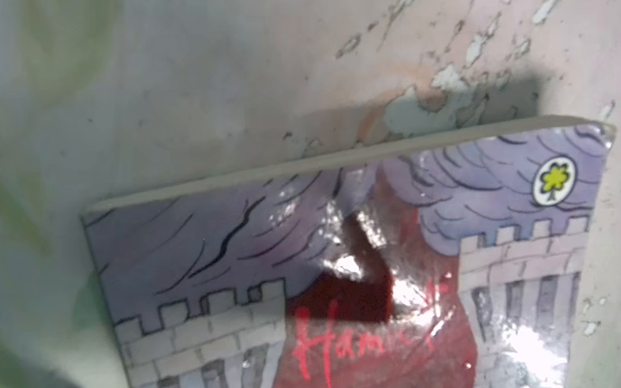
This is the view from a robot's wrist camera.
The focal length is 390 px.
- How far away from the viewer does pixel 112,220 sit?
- ~7.8cm
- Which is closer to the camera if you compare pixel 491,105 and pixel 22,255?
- pixel 22,255
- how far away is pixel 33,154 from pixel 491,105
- ~11.4cm
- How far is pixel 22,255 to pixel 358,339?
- ~8.1cm
